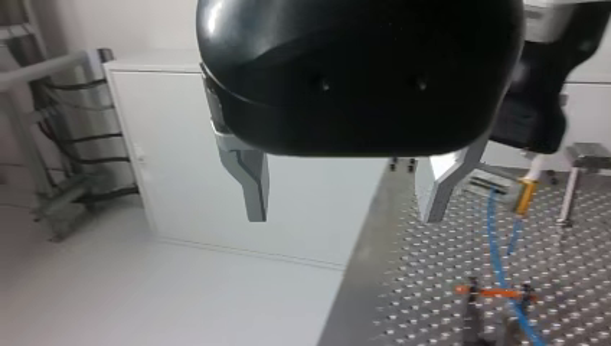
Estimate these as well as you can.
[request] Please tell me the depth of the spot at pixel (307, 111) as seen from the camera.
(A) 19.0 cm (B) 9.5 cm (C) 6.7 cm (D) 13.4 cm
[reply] (B) 9.5 cm
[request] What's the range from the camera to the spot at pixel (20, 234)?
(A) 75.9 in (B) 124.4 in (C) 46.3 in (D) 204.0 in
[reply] (A) 75.9 in
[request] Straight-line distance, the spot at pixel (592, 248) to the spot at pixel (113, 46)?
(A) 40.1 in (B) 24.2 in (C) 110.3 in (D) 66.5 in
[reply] (D) 66.5 in
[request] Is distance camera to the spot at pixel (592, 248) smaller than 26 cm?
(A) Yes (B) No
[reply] (B) No
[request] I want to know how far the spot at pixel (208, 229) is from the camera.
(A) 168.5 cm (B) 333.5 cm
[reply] (A) 168.5 cm
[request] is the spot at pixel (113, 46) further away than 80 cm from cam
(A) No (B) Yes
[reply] (B) Yes
